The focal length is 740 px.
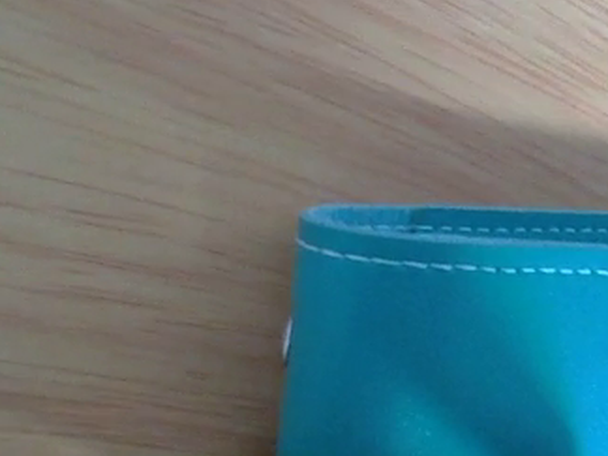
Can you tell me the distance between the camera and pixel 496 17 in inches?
3.96

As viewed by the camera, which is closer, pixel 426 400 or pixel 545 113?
pixel 426 400

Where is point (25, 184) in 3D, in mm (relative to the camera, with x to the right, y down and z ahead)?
(-30, -5, 86)

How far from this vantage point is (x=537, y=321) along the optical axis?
0.08 meters

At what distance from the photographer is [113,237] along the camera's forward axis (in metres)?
0.09

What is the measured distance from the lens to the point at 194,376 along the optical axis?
0.10 m

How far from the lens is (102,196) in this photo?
0.09 metres

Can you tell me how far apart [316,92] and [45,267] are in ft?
0.12

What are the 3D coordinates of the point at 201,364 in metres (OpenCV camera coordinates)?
(-0.013, 0.017, 0.095)

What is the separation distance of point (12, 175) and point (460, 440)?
0.191 ft

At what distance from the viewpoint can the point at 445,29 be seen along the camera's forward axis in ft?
0.32

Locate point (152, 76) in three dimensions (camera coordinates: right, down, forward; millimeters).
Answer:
(-17, -17, 88)

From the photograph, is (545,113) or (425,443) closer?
(425,443)

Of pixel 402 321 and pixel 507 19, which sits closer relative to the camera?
pixel 402 321

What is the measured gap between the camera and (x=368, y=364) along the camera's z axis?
0.08 meters

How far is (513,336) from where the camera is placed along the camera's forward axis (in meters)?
0.08

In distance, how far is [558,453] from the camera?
86mm

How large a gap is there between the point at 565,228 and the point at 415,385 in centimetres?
3.4

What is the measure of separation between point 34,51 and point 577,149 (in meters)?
0.07
